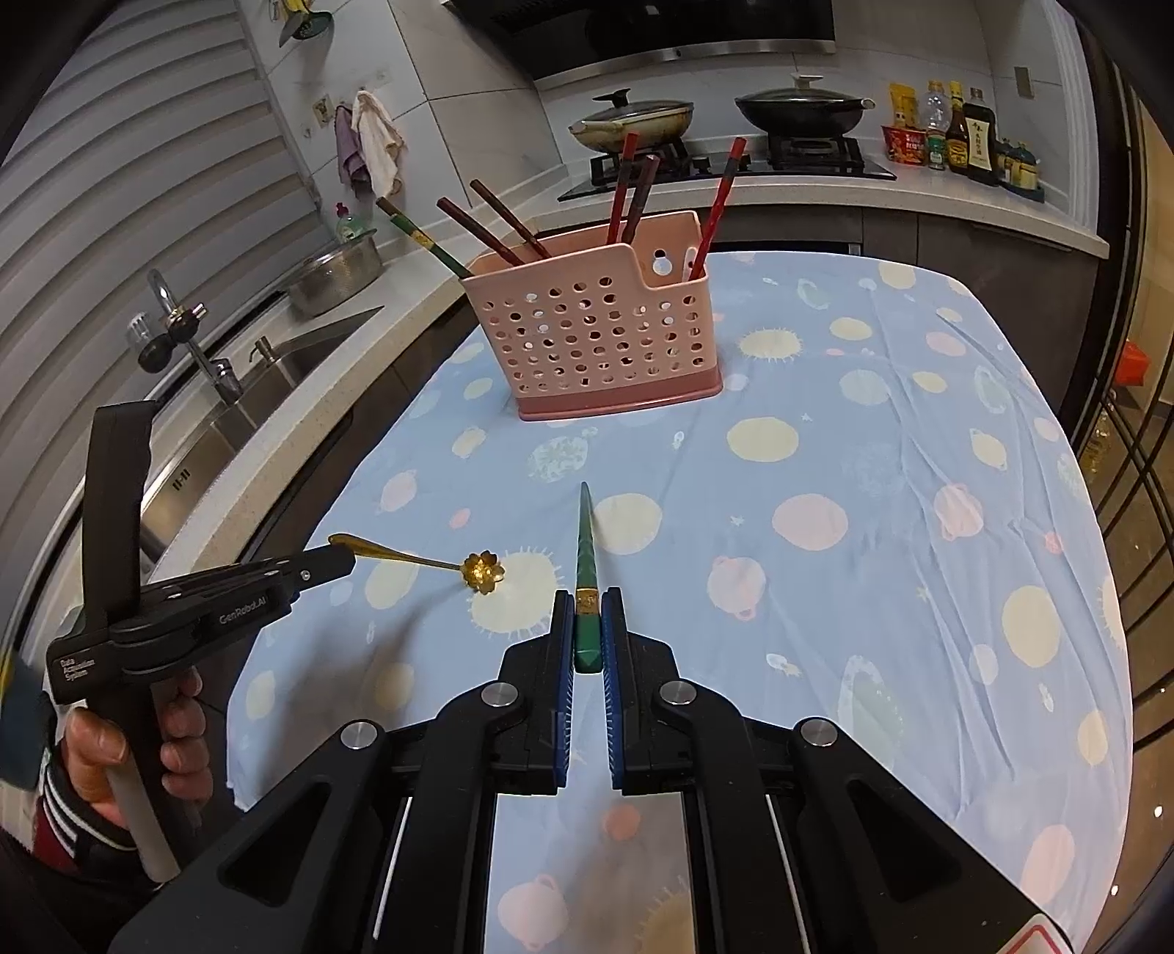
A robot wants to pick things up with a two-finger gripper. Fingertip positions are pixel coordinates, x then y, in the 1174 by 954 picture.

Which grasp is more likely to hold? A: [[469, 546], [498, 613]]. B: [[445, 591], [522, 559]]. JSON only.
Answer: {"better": "A", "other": "blocked"}

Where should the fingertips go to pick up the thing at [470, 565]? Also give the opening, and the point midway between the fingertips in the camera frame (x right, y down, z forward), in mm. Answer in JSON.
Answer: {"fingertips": [[474, 545], [493, 611]], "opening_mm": 60, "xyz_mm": [-72, 56, 297]}

